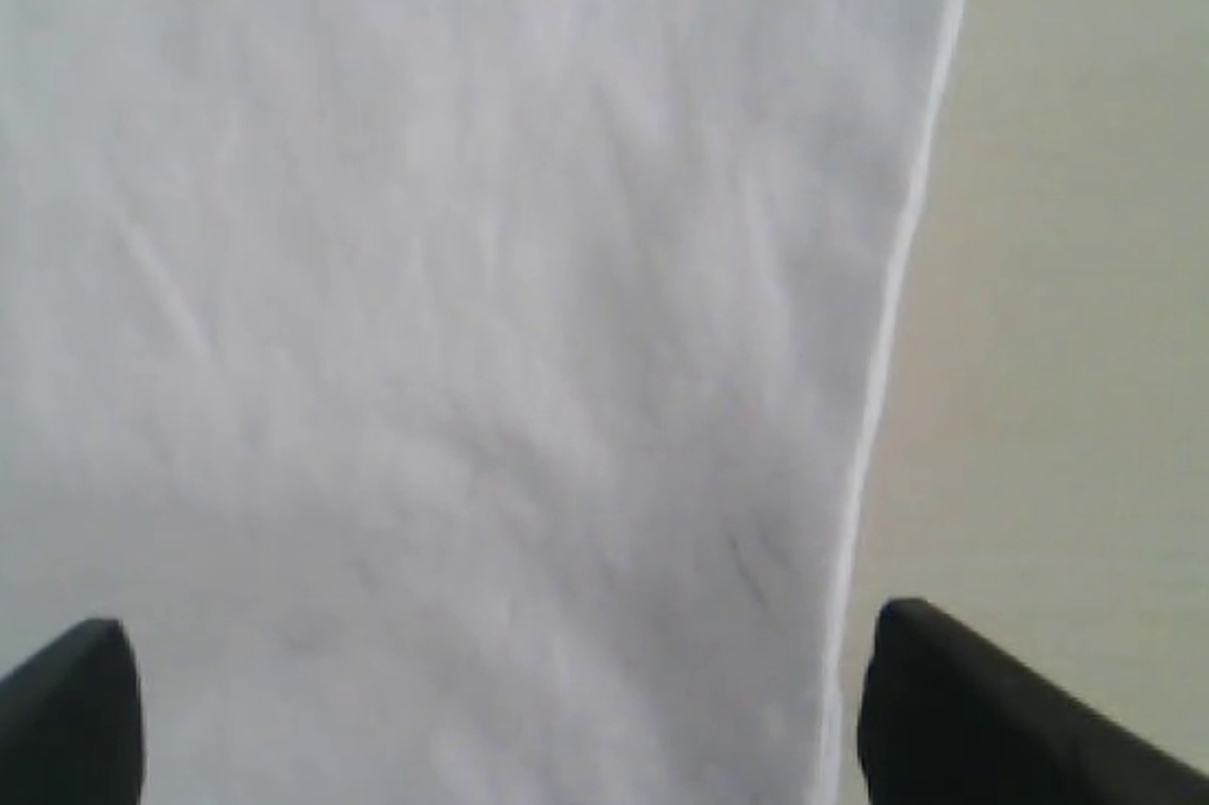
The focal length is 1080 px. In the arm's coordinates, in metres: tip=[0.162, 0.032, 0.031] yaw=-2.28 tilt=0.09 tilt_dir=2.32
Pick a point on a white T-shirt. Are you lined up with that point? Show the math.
White T-shirt: at (352, 355)
Going straight down, the gripper lands at: (512, 512)
Offset right in the picture ≈ -0.023 m
Offset up in the picture ≈ 0.024 m
Picture right, in the arm's axes = (cos(yaw), sin(yaw)) = (cos(-2.28), sin(-2.28)) = (-0.651, -0.759)
Picture up, in the arm's axes = (-sin(yaw), cos(yaw)) = (0.759, -0.651)
Move = offset right * picture right + offset up * picture up = -0.023 * (-0.651, -0.759) + 0.024 * (0.759, -0.651) = (0.033, 0.002) m
New position = tip + move = (0.162, 0.032) + (0.033, 0.002) = (0.195, 0.034) m
Length of the move = sqrt(0.033^2 + 0.002^2) = 0.033 m
Lined up (within 0.02 m)? 0.033 >= 0.02, so no
